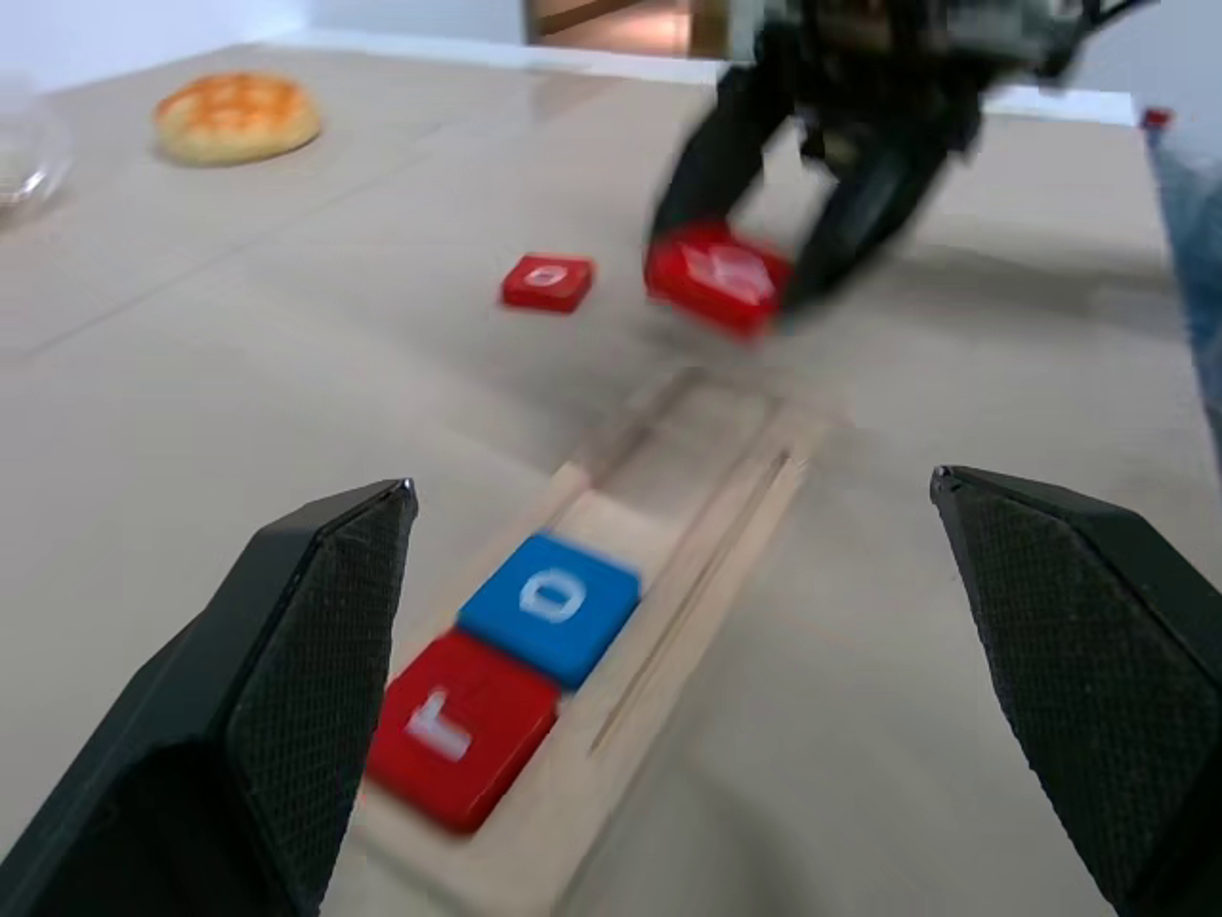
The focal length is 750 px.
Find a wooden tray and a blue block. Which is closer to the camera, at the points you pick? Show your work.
Wooden tray: at (680, 488), depth ≈ 21.0 cm
Blue block: at (558, 602), depth ≈ 16.9 cm
Depths: 16.9 < 21.0
Closer to the camera: blue block
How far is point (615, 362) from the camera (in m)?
0.27
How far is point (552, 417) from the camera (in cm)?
24.0
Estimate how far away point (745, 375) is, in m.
0.26
